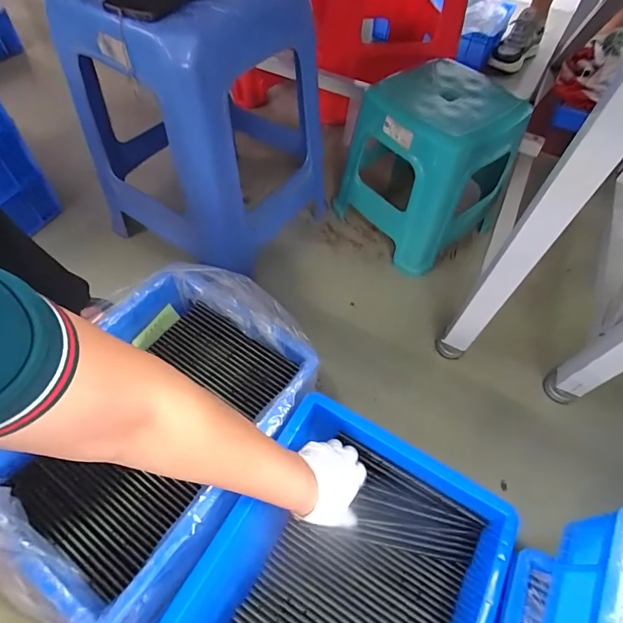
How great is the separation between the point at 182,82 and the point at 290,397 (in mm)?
440

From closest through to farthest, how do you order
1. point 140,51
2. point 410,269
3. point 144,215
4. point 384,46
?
point 140,51 < point 144,215 < point 410,269 < point 384,46

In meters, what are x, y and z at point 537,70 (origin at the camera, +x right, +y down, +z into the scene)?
(0.755, -0.807, 1.326)

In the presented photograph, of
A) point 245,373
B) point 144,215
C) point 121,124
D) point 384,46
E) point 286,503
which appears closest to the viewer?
point 286,503

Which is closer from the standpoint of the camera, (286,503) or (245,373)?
(286,503)

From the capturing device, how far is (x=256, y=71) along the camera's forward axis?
3.537 feet

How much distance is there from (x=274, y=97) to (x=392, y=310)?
809 mm

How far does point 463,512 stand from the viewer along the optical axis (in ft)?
1.749

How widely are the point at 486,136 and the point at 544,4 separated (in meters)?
0.851

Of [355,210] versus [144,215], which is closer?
[144,215]

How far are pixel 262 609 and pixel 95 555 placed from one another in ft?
0.706

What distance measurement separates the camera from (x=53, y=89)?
4.289 ft

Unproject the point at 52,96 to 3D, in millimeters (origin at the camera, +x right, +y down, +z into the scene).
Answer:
(-855, -710, 1311)

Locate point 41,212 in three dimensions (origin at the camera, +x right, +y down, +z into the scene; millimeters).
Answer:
(-569, -208, 836)

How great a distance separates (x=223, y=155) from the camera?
590 millimetres

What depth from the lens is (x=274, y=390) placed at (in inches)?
23.76

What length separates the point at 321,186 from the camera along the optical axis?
37.86 inches

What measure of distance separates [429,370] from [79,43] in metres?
0.734

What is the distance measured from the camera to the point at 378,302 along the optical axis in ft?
2.566

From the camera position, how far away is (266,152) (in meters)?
0.970

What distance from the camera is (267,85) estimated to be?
112.6 centimetres

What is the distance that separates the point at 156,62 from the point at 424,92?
0.441 metres
